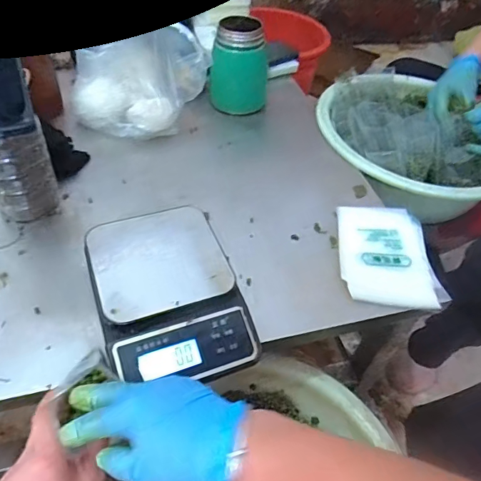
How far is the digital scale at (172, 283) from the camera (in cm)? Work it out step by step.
Opposite edges: (157, 211), (195, 379)
Physical span ≈ 19.5 cm
Span in pixels = √((195 - 157)² + (379 - 211)²) = 172 px
Focal length ≈ 430 px
Distance = focal length · physical span / span in pixels = 430 · 19.5 / 172 = 48.8 cm
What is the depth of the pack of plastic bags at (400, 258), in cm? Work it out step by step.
Opposite edges: (337, 207), (450, 300)
Physical span ≈ 19.6 cm
Span in pixels = √((450 - 337)² + (300 - 207)²) = 146 px
Distance = focal length · physical span / span in pixels = 430 · 19.6 / 146 = 57.7 cm
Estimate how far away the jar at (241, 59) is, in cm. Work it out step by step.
Opposite edges: (238, 15), (238, 115)
Physical span ≈ 18.2 cm
Span in pixels = 115 - 15 = 100 px
Distance = focal length · physical span / span in pixels = 430 · 18.2 / 100 = 78.3 cm
